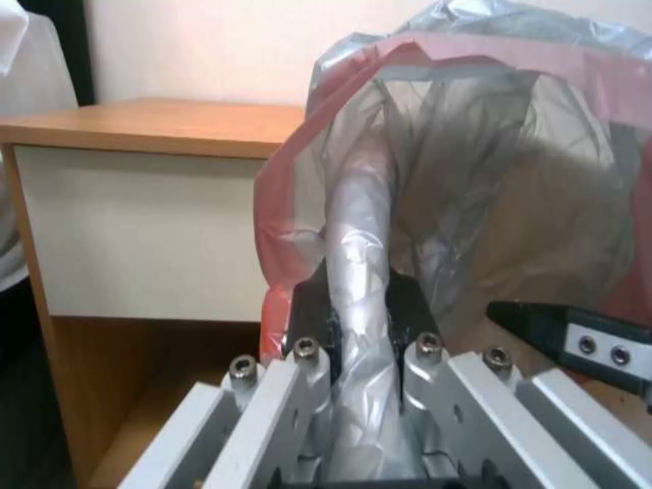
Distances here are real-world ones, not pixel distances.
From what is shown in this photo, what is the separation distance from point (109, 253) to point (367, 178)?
35.0cm

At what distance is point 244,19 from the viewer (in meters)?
0.595

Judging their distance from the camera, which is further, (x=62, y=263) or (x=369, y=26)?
(x=369, y=26)

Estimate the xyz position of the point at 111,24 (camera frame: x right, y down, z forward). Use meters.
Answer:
(-0.380, -0.300, 0.585)

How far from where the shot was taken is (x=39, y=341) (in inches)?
20.65

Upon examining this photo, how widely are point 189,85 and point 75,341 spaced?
380 millimetres

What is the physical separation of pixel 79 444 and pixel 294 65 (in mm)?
567

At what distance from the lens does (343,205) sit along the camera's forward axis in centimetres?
13.1

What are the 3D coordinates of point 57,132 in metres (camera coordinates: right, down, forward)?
(-0.257, -0.084, 0.316)

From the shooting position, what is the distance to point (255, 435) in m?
0.072

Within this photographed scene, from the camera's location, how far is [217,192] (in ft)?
1.163

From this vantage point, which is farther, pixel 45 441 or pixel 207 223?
pixel 45 441

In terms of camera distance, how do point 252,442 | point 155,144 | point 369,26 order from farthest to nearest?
point 369,26
point 155,144
point 252,442

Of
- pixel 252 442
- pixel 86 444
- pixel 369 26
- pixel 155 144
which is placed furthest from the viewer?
pixel 369 26

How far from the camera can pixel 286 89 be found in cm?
63.2

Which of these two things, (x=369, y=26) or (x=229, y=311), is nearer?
(x=229, y=311)

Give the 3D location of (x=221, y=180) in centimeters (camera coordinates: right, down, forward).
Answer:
(-10.9, -5.3, 35.1)

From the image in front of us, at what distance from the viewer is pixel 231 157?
0.343 m

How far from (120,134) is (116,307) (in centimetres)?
15.8

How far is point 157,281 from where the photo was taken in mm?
380

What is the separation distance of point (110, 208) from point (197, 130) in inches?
4.42

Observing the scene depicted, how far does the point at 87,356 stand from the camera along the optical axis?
0.461 metres

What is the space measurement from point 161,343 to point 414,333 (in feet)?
2.301
